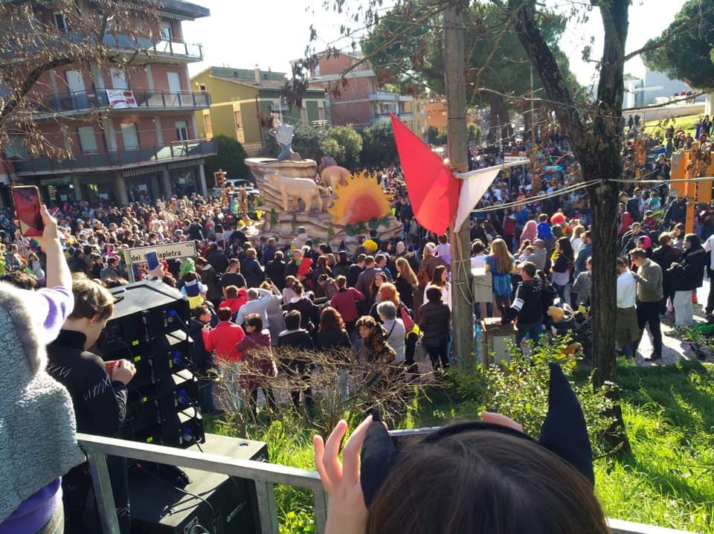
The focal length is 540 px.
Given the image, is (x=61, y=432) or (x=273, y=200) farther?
(x=273, y=200)

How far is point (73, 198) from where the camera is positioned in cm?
3172

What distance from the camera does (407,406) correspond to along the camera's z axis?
17.2ft

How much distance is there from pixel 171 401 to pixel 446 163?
430 cm

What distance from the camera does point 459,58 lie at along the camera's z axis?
20.0ft

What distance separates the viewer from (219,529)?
119 inches

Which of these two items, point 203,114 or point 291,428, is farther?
point 203,114

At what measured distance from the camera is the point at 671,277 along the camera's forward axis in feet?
27.1

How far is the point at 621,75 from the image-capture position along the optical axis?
15.0 ft

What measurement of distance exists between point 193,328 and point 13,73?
4.09 meters

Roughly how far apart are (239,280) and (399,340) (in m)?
3.70

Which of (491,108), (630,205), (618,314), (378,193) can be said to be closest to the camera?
(618,314)

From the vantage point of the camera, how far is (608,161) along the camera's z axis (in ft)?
15.3

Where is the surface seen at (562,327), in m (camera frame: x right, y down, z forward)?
(2.80, 0.83, 7.38)

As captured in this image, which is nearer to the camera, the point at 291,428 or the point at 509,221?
the point at 291,428

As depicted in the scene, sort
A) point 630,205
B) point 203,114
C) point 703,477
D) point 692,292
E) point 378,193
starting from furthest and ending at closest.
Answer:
1. point 203,114
2. point 378,193
3. point 630,205
4. point 692,292
5. point 703,477

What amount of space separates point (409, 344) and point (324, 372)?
204 centimetres

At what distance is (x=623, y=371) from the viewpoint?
717 centimetres

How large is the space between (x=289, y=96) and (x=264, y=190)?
1411cm

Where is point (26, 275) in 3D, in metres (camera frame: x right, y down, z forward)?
(-2.86, 0.07, 4.68)

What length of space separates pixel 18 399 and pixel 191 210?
21.3 m

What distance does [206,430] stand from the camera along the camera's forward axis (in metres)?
5.62

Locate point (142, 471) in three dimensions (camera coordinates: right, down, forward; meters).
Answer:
(-1.26, 1.21, 3.19)
